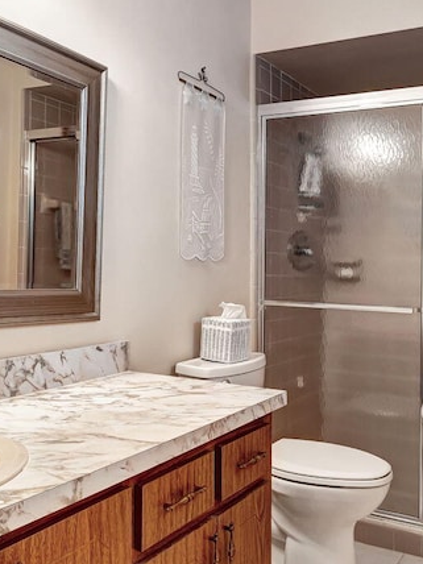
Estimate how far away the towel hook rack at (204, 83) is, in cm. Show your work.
Opposite edges: (177, 75), (225, 97)
Physical span ≈ 21.1 cm
Apparent span = √((225 − 177)² + (97 − 75)²) = 53 px
Focal length ≈ 630 px
Depth = focal length × physical span ÷ apparent span = 630 × 21.1 ÷ 53 = 250.8 cm
